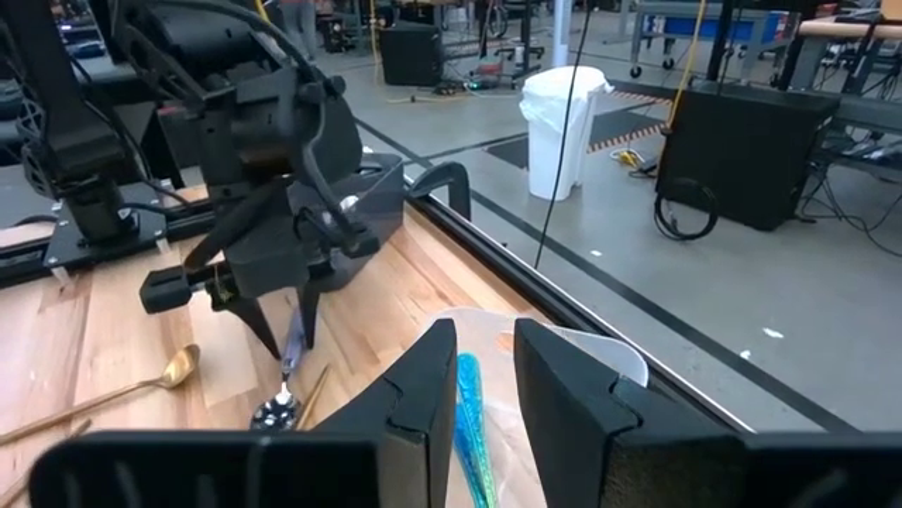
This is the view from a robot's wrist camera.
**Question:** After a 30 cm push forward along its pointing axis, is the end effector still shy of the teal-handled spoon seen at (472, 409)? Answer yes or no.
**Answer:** no

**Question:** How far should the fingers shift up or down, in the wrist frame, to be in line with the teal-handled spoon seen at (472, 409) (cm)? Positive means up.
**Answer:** -14.5

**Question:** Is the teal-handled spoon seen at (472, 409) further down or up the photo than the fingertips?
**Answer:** down

